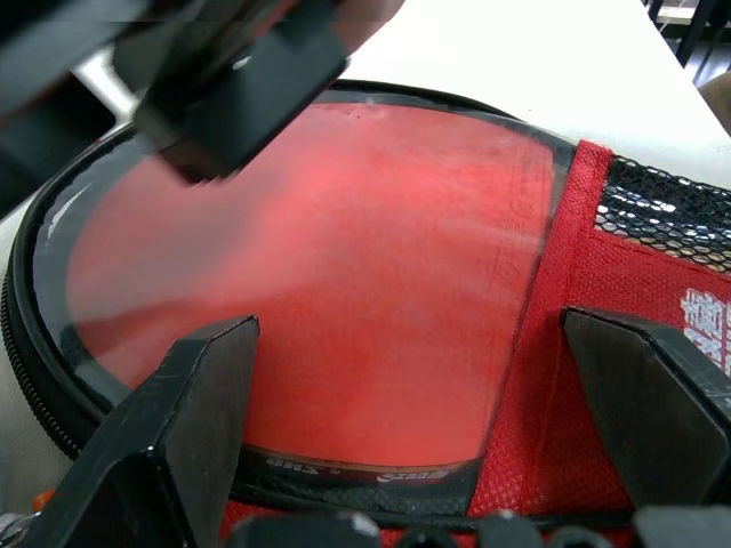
Need depth of the case located at (623, 274) from the camera. Answer in cm. 11.4
Need depth of pixel (544, 193) from the camera. Answer in cm. 13.8
Depth to pixel (482, 167), please. Answer in cm. 14.9
Depth estimate for pixel (491, 354), please. Answer in cm. 10.2
Depth difference? pixel (532, 175) vs. pixel (653, 314). Answer in cm. 3.8
Camera distance of pixel (215, 392) in cm? 7.4
Compute the depth of pixel (532, 396) in camera coordinates. Answer in cm. 9.5
